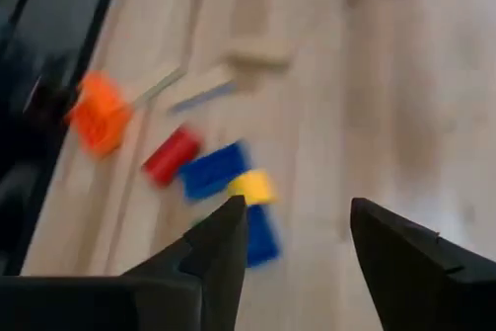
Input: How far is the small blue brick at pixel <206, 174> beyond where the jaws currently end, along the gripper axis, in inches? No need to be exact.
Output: approx. 7 inches
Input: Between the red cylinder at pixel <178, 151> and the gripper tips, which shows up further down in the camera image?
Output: the gripper tips
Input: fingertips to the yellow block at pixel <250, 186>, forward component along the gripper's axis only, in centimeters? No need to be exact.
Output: approx. 16 centimeters
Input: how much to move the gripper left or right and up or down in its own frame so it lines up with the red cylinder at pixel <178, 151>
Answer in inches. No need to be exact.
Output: left: 4 inches and down: 2 inches
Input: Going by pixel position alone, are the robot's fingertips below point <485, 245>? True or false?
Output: false
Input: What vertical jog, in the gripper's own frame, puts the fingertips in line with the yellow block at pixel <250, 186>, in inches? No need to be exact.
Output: down: 3 inches
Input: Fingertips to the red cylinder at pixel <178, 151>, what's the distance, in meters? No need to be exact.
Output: approx. 0.22 meters
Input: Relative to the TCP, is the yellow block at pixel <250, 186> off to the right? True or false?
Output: false
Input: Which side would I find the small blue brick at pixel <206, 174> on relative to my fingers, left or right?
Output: left
